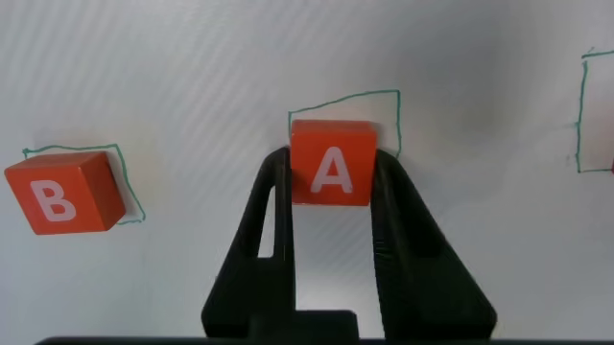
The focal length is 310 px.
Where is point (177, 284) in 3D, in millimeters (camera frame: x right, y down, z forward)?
(-60, 55, 151)

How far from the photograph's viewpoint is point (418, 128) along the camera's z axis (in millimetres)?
119

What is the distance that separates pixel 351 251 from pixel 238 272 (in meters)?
0.078

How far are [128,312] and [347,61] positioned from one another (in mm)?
162

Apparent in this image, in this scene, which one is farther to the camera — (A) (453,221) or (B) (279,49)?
(A) (453,221)

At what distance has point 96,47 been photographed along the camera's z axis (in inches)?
4.27

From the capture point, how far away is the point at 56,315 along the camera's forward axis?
0.526 ft

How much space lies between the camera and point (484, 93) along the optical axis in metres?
0.113

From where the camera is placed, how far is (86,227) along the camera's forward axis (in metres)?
0.122

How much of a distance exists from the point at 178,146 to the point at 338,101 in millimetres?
65

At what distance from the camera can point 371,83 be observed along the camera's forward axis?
112mm

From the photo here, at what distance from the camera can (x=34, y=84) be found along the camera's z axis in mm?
114

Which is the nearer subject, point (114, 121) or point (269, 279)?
point (269, 279)

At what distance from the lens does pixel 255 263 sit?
78 millimetres

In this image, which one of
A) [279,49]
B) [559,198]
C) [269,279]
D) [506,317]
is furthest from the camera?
[506,317]

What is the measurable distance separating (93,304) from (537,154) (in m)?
0.217

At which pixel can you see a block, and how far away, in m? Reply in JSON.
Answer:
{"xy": [332, 164], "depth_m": 0.110}

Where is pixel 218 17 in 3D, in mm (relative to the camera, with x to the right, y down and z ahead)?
(-28, -52, 104)
